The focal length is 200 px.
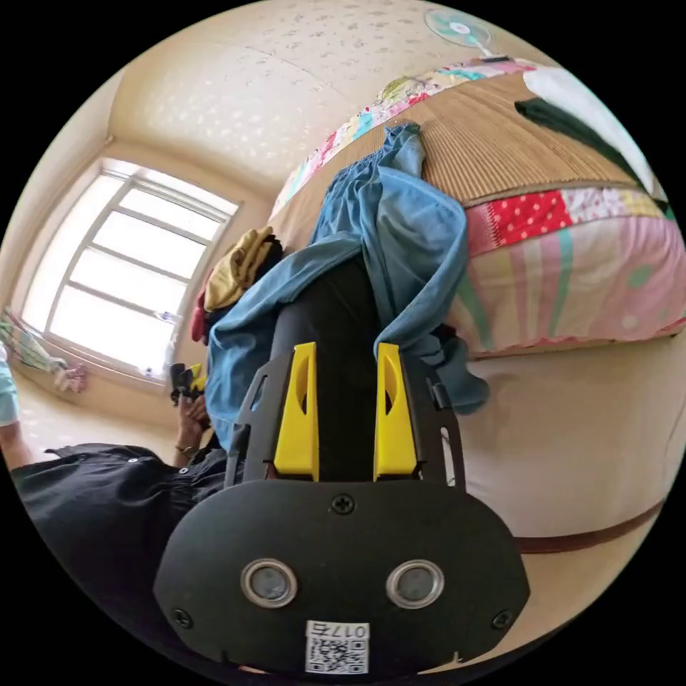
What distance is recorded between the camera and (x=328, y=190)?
0.531 meters

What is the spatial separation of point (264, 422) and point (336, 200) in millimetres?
557

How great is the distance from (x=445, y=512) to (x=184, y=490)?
33.1cm

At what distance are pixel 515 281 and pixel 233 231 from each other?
2.047 m

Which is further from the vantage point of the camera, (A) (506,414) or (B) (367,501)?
(A) (506,414)

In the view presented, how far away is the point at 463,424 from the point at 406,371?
69.6cm

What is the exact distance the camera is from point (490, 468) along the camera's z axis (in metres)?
0.488

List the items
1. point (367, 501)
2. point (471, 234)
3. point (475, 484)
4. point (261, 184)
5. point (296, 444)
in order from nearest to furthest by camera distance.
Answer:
point (367, 501)
point (296, 444)
point (471, 234)
point (475, 484)
point (261, 184)

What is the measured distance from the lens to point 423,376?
9.2cm

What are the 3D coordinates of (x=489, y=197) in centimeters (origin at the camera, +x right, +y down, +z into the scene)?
(18.6, -19.1, 16.5)

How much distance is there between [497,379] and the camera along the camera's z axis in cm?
56.3

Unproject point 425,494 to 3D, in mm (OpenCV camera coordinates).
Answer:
(23, 41, 45)

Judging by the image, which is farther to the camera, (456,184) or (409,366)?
(456,184)

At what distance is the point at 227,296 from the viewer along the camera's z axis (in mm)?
568

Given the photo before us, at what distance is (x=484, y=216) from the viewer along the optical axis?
7.00 inches

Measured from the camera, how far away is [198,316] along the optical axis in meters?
0.669

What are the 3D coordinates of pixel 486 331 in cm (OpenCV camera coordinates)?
(29.1, -3.7, 34.3)

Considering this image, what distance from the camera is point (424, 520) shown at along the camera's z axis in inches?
1.52

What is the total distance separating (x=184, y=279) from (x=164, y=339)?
0.537 m

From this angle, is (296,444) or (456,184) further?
(456,184)

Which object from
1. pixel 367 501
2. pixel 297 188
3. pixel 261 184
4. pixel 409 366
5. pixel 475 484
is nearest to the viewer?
pixel 367 501

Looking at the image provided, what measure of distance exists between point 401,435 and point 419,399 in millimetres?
20

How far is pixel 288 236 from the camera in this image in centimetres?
71.7
